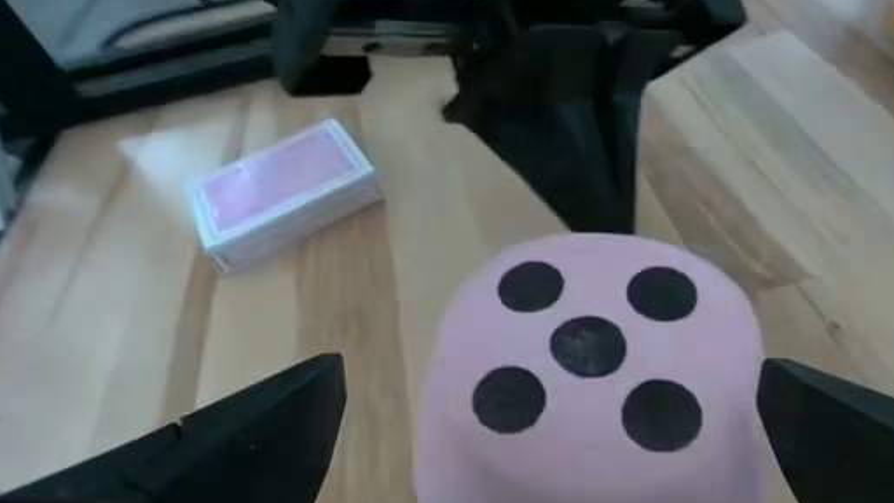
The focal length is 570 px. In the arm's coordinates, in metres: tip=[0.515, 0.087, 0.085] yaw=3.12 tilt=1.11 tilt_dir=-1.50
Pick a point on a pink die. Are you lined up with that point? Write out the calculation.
Pink die: at (592, 446)
Where the gripper would land if lowered vertically: (566, 426)
Gap right in the picture: about 0.005 m
Gap up in the picture: about -0.005 m
Picture right, in the arm's axes = (cos(yaw), sin(yaw)) = (cos(3.12), sin(3.12)) = (-1.000, 0.022)
Picture up, in the arm's axes = (-sin(yaw), cos(yaw)) = (-0.022, -1.000)
Move = gap right * picture right + gap up * picture up = 0.005 * (-1.000, 0.022) + (-0.005) * (-0.022, -1.000) = (-0.005, 0.005) m
New position = tip + move = (0.515, 0.087) + (-0.005, 0.005) = (0.510, 0.092) m
Length of the move = sqrt((-0.005)^2 + 0.005^2) = 0.007 m
Lined up (within 0.02 m)? 0.007 < 0.02, so yes
